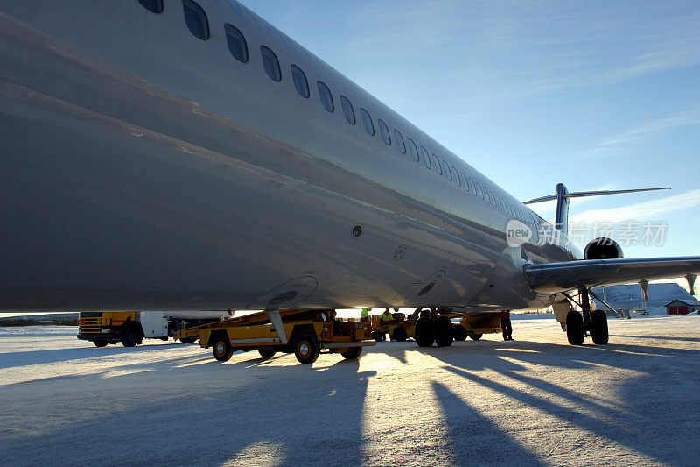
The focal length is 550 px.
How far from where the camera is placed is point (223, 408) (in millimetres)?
5953

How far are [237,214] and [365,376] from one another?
549 cm

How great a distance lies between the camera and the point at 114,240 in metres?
3.31

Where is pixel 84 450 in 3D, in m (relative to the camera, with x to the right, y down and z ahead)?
(-2.00, 1.63, 4.13)

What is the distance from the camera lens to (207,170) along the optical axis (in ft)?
12.2

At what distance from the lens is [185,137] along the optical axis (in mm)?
3570

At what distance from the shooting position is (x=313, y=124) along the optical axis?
5.00 m

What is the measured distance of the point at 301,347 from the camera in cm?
1198

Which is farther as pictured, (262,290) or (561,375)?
(561,375)

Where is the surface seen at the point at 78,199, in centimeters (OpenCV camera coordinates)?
(-149, -19, 301)

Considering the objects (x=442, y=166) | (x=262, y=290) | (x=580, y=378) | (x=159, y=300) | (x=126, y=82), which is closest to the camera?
(x=126, y=82)

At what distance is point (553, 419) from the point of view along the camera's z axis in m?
4.62

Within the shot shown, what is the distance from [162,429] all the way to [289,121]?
2909mm

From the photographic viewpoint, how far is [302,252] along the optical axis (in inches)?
193

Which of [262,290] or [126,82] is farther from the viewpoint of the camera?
[262,290]

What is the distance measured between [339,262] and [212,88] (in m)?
2.33

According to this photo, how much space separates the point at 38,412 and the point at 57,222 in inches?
168

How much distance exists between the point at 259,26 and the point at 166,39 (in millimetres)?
1597

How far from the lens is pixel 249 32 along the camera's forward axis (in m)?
4.71

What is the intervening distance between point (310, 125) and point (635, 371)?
6.10 m

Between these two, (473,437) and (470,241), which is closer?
(473,437)

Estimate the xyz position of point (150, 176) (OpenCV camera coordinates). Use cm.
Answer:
(-122, -35, 336)

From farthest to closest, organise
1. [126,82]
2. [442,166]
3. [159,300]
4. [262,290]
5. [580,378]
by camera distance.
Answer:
[442,166], [580,378], [262,290], [159,300], [126,82]
